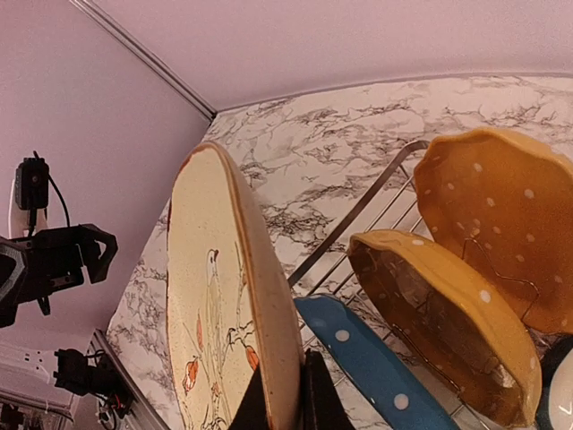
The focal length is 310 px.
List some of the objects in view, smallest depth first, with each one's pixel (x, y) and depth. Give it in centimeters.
1. orange polka dot plate: [507, 195], 17.5 cm
2. metal dish rack: [401, 212], 37.3 cm

